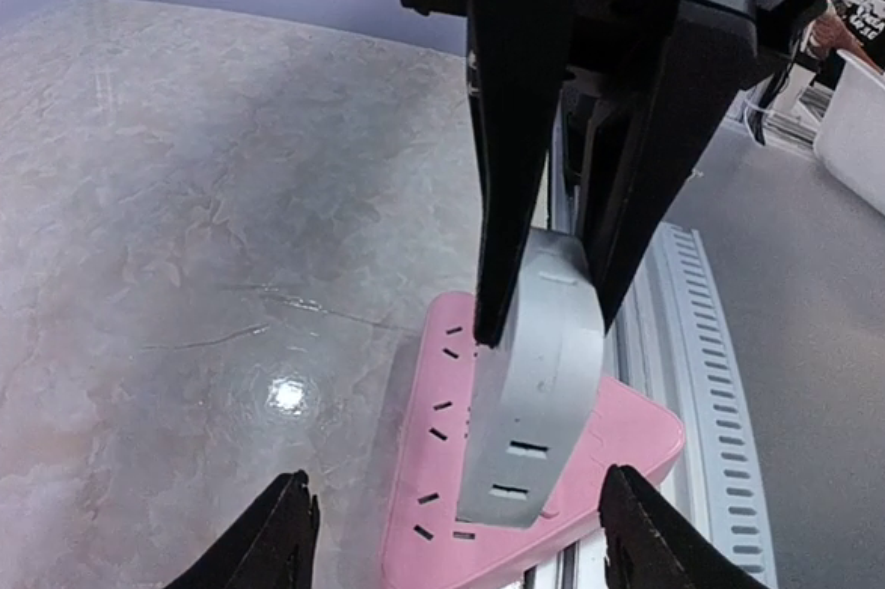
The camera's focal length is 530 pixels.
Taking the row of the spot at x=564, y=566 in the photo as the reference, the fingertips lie above it.
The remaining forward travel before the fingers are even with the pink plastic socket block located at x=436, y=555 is 0.030 metres.
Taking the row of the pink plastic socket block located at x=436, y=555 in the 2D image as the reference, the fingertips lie above it.
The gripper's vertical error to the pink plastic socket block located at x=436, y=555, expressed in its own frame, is 0.078 metres down.
